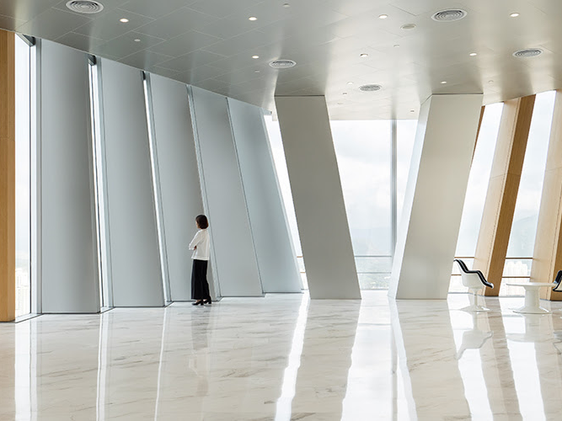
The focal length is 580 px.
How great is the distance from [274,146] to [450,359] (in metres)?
9.25

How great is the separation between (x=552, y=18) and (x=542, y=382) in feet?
15.5

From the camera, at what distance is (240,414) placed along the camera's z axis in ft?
11.0

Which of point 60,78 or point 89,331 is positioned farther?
point 60,78

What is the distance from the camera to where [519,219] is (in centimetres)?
1249

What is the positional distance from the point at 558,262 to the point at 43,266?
29.6ft

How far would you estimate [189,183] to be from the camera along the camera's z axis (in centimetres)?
1065

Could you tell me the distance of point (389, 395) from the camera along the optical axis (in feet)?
12.4

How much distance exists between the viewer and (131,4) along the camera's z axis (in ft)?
21.1

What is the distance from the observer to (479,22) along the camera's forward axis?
709cm

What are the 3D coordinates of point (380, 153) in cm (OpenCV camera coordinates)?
(229, -131, 1335)

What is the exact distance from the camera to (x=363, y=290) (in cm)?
1326

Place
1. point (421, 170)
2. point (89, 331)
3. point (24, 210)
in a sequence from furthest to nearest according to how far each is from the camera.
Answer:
point (421, 170) → point (24, 210) → point (89, 331)

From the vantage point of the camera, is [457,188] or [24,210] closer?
[24,210]

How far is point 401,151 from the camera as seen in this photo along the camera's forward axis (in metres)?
13.3

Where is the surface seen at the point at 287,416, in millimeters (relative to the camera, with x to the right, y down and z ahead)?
(39, 1178, 3324)

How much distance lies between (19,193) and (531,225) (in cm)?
997

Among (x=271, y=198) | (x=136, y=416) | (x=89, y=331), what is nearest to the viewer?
(x=136, y=416)

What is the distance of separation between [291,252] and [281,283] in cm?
76

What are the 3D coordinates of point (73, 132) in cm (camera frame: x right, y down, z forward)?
(-301, -113, 847)

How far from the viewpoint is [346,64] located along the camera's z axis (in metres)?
8.81

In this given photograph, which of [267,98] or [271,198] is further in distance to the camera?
[271,198]

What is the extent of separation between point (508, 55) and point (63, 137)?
21.5ft
